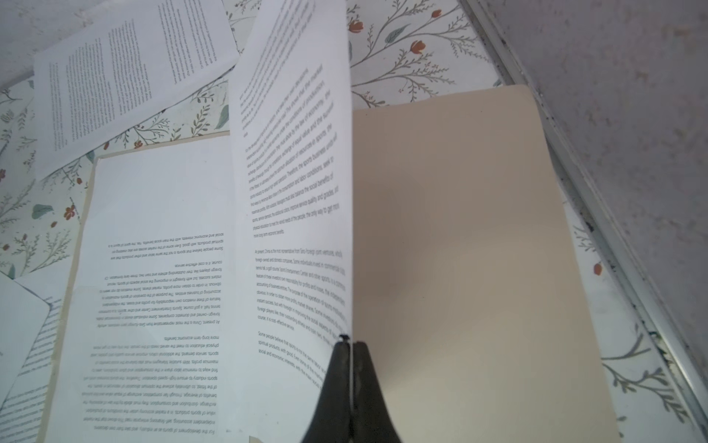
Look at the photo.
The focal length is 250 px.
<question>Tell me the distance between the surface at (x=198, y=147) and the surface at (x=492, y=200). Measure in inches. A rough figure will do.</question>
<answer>Best guess: 12 inches.</answer>
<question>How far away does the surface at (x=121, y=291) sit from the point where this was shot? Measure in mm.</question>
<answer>256 millimeters.</answer>
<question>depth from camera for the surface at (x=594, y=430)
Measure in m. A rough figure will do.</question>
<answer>It's roughly 0.17 meters from the lens.</answer>
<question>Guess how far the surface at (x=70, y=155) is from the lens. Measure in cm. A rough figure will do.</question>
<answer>Approximately 31 centimeters.</answer>
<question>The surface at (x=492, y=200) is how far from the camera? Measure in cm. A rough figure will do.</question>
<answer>21 centimeters, roughly.</answer>
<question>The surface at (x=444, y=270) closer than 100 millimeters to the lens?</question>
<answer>no</answer>
